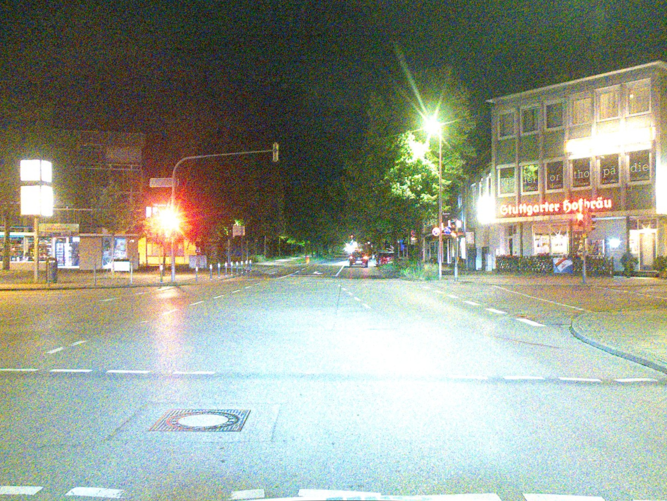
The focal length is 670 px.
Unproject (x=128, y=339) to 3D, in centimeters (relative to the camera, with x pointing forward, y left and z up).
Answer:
(1150, 349, -144)

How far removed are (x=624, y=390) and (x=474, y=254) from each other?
43.7 meters

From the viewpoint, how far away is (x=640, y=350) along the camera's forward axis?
32.8ft

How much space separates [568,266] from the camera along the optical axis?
120 feet

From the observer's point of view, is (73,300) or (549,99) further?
(549,99)

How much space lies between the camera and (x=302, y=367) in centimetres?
878

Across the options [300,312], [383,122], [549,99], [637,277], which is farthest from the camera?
[383,122]

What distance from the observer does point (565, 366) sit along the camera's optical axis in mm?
9237

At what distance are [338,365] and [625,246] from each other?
105 feet

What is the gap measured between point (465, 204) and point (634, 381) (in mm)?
44355

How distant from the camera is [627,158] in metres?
34.3

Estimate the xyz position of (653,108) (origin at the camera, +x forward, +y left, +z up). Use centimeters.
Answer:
(3311, -1585, 670)

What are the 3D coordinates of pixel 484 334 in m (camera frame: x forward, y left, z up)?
(12.54, -2.81, -1.49)

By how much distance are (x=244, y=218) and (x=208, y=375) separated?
52.2m

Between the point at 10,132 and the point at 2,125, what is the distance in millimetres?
10525

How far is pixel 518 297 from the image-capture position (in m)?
23.2

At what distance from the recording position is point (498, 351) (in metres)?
10.4

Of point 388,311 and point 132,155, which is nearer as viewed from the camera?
point 388,311

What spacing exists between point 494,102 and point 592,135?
22.8 feet

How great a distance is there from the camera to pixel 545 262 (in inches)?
1496

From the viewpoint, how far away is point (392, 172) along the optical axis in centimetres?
3910

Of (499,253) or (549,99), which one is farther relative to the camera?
(499,253)

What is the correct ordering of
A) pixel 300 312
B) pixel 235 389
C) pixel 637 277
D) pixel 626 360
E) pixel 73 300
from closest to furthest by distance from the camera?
pixel 235 389 < pixel 626 360 < pixel 300 312 < pixel 73 300 < pixel 637 277
